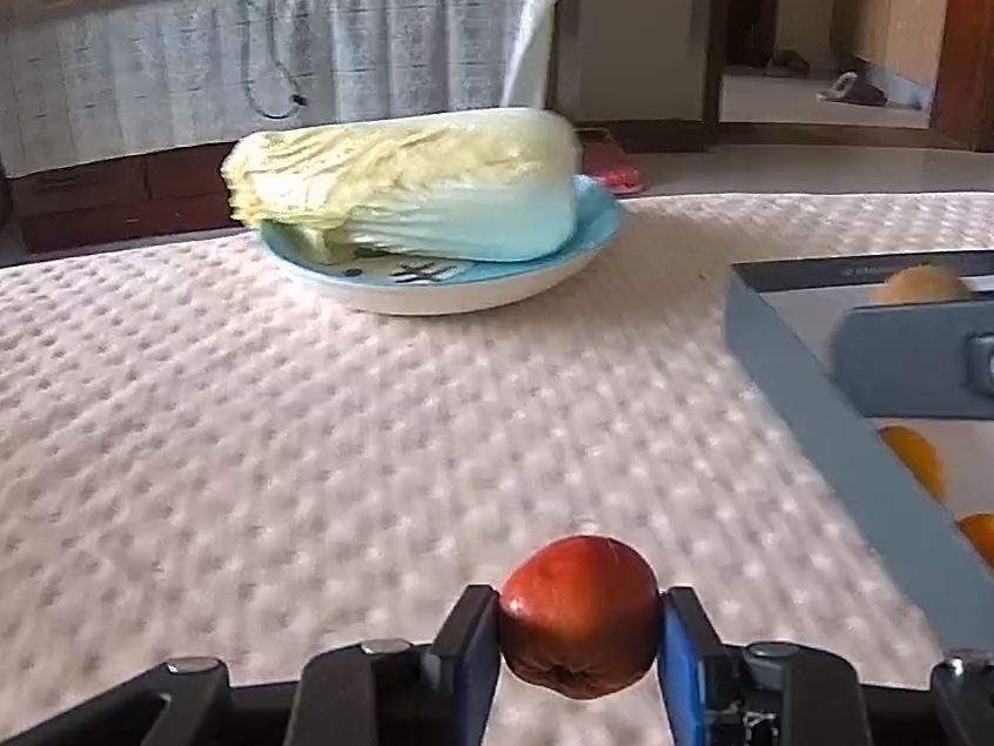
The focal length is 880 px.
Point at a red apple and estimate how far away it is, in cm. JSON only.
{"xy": [579, 629], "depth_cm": 13.6}
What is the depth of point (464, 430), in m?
0.358
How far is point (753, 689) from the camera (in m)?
0.105
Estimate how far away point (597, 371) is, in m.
0.400
